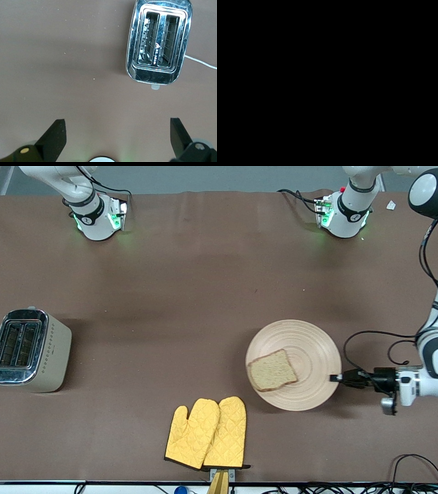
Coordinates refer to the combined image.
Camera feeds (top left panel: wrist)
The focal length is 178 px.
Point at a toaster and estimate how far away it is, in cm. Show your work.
Location: (158, 43)
Edges: (129, 32), (186, 42)
Size in pixels = sqrt((186 - 129)^2 + (42 - 32)^2) = 58 px
Actual size: about 15.1 cm
Distance from the camera = focal length * actual size / size in pixels = 178 * 15.1 / 58 = 46.3 cm
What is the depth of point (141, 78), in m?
0.476
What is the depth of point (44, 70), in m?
0.654
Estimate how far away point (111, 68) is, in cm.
65.3
